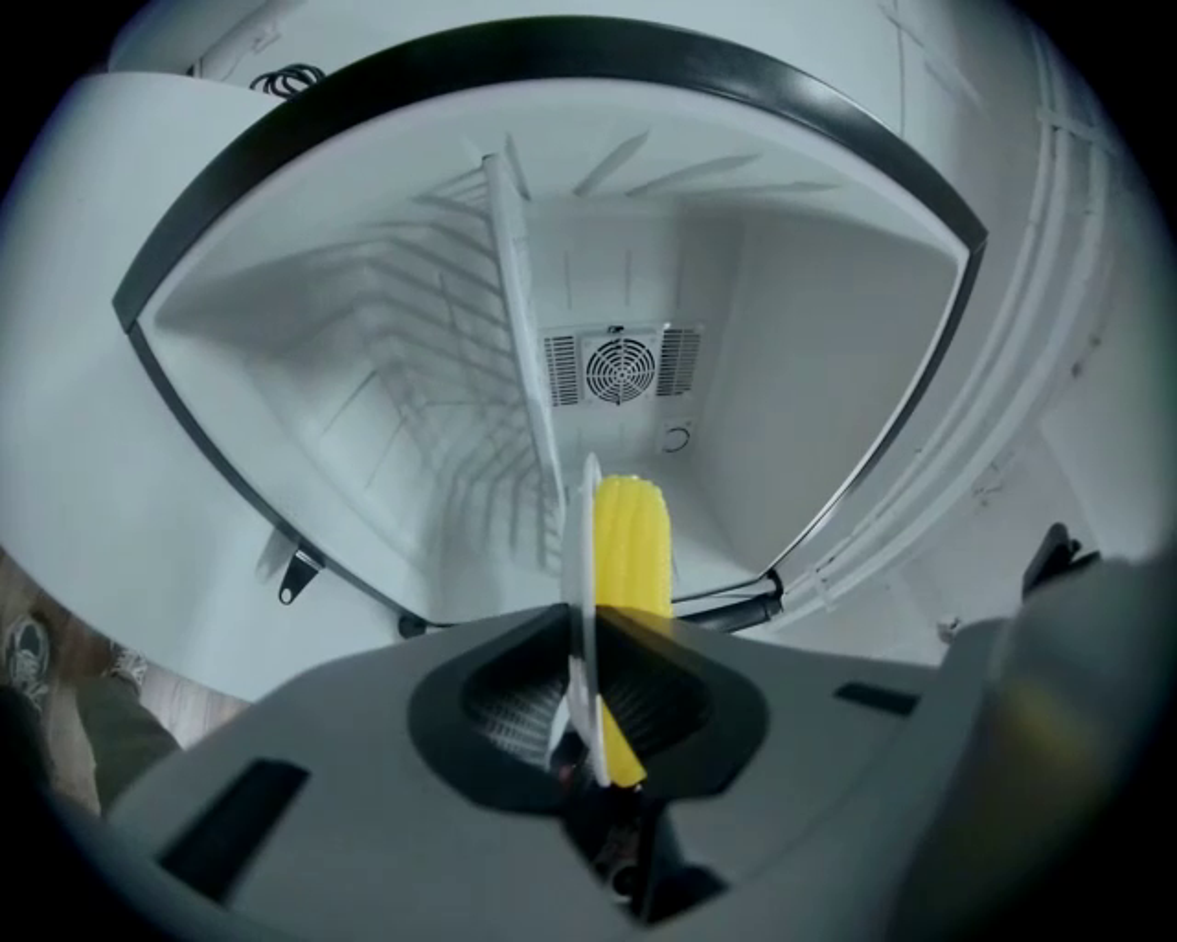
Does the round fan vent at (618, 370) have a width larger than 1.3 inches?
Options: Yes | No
Yes
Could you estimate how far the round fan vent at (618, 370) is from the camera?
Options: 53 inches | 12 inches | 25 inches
12 inches
